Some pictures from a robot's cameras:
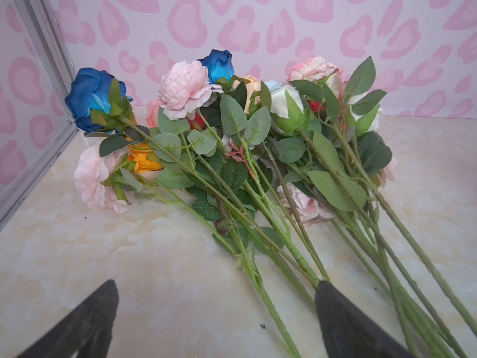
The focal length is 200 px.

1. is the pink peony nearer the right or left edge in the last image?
right
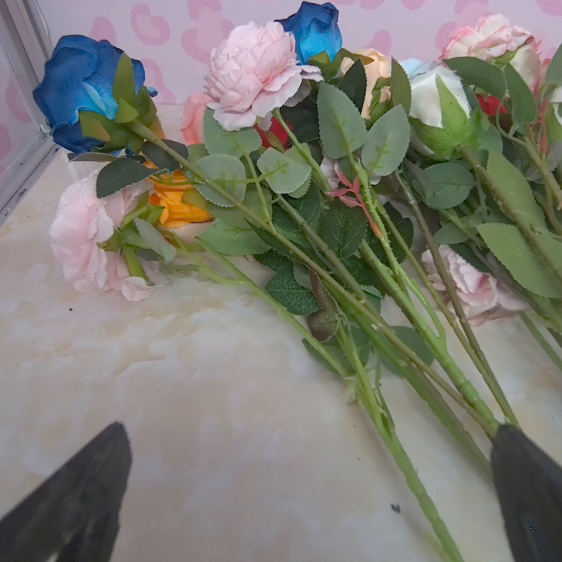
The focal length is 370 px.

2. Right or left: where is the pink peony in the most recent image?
right
